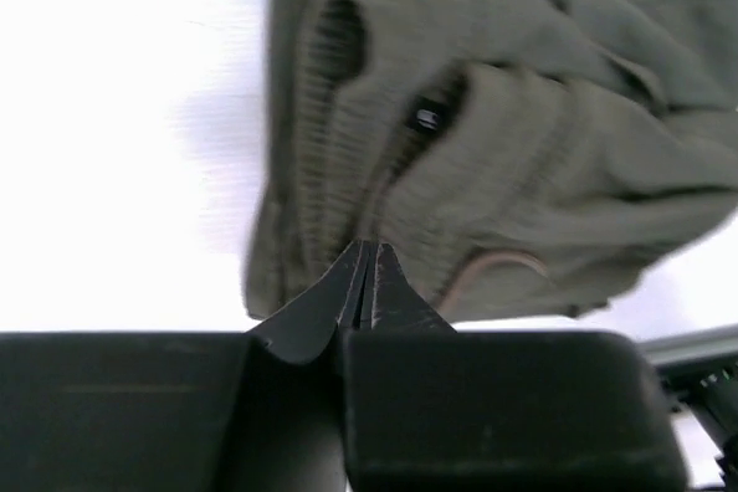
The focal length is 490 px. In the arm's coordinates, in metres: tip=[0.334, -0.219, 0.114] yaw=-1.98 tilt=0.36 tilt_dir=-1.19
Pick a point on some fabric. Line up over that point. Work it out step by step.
Fabric: pixel (512, 76)
Where the gripper would land: (332, 136)
Gap right in the image: about 0.068 m
Gap up in the image: about 0.029 m
Image right, in the arm's axes = (cos(yaw), sin(yaw)) = (cos(-1.98), sin(-1.98)) = (-0.398, -0.917)
Image up, in the arm's axes = (-sin(yaw), cos(yaw)) = (0.917, -0.398)
Move = gap right * image right + gap up * image up = 0.068 * (-0.398, -0.917) + 0.029 * (0.917, -0.398) = (0.000, -0.074) m
New position = tip + move = (0.334, -0.219) + (0.000, -0.074) = (0.334, -0.293) m
Length of the move = sqrt(0.000^2 + (-0.074)^2) = 0.074 m
Lined up already (within 0.02 m)? 0.074 >= 0.02, so no
